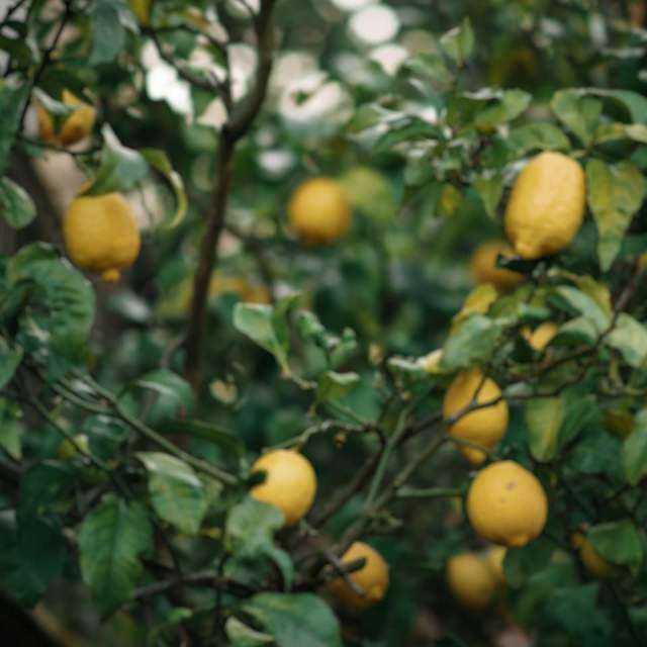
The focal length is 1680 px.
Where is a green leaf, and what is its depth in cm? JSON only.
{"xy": [113, 550], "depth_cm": 134.4}
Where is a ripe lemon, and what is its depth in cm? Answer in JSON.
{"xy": [546, 205], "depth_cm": 135.5}
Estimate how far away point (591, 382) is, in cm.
144.8
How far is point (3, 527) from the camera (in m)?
1.51
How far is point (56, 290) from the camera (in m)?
1.28
